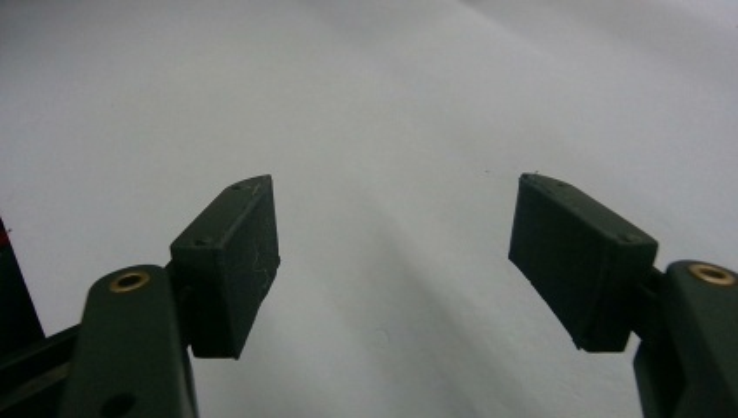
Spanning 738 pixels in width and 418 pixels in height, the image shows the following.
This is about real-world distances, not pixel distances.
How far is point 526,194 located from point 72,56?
0.923 feet

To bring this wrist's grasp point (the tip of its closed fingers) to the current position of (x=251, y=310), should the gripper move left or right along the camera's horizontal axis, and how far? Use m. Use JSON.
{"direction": "left", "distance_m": 0.035}

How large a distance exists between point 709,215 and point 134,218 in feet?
0.830

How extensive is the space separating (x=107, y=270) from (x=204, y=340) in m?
0.117

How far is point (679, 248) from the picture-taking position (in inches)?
6.01

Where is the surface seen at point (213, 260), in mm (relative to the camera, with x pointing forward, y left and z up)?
(70, 29, -10)

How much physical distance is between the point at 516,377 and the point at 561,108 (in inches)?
5.36

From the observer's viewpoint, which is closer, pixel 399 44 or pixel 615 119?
pixel 615 119

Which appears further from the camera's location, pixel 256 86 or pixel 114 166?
pixel 256 86

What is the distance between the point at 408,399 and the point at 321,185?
3.82 inches

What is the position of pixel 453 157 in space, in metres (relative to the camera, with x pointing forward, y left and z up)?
(0.182, -0.041, 0.024)

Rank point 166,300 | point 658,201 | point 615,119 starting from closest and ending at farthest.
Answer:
1. point 166,300
2. point 658,201
3. point 615,119

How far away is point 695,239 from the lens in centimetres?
15.4

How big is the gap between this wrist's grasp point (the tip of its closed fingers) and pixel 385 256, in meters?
0.047

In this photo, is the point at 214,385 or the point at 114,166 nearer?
the point at 214,385

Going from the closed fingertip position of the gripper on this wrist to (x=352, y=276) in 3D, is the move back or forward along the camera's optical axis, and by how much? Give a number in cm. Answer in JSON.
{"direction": "forward", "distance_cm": 4.1}

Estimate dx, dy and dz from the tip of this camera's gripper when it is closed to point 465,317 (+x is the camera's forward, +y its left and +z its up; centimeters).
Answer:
(3.0, -2.8, -3.5)

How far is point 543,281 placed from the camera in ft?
0.308

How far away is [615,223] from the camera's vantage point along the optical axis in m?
0.076

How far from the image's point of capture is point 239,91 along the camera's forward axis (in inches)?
8.37

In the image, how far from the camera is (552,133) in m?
0.187

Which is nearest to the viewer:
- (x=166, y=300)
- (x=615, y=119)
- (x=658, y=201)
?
(x=166, y=300)

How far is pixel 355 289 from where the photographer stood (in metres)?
0.151

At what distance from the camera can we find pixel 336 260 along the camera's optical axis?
157 mm

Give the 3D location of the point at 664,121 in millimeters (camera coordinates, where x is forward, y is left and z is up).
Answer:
(187, -148, 44)

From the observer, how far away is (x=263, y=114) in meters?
0.203

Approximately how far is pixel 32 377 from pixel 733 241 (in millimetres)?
222
